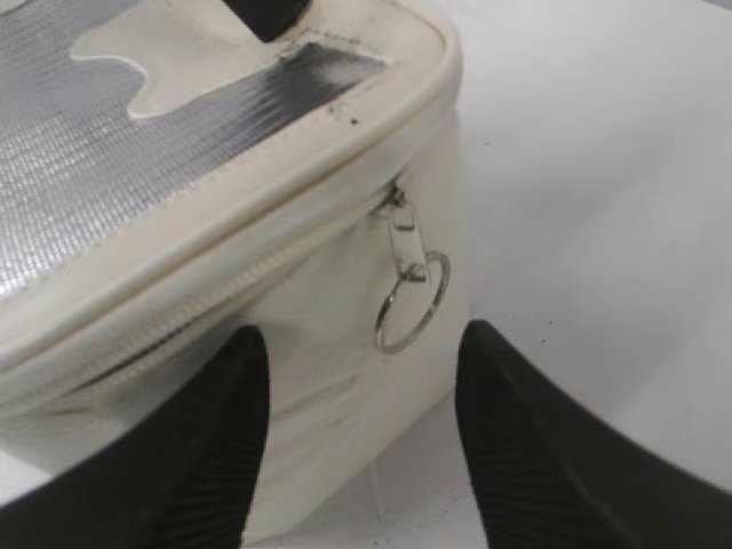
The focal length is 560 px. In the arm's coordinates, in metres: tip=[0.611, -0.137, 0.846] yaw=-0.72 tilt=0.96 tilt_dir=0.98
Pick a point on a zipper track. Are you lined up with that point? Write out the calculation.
Zipper track: at (230, 287)
Where the gripper would land if lowered straight down: (409, 460)
Offset right in the image: about -0.020 m
Offset up in the image: about 0.009 m
Image right, in the arm's axes = (cos(yaw), sin(yaw)) = (cos(-0.72), sin(-0.72)) = (0.752, -0.659)
Image up, in the arm's axes = (-sin(yaw), cos(yaw)) = (0.659, 0.752)
Move = offset right * image right + offset up * image up = -0.020 * (0.752, -0.659) + 0.009 * (0.659, 0.752) = (-0.009, 0.020) m
New position = tip + move = (0.611, -0.137) + (-0.009, 0.020) = (0.602, -0.117) m
Length of the move = sqrt((-0.009)^2 + 0.020^2) = 0.022 m
Lined up (within 0.02 m)? 0.022 >= 0.02, so no
